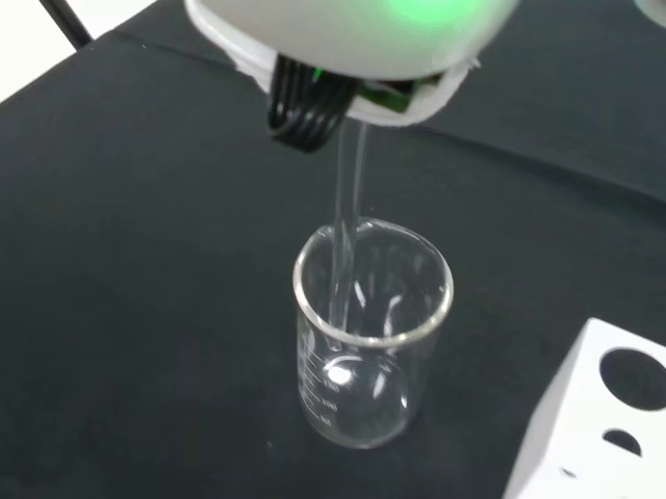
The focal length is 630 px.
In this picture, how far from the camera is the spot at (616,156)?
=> 488 millimeters.
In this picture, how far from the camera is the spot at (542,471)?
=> 240 millimeters.
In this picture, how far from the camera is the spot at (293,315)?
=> 375 millimeters.
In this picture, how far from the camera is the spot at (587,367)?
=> 258 millimeters.
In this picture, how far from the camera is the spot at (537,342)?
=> 369 millimeters.
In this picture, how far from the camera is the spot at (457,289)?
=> 393 millimeters.
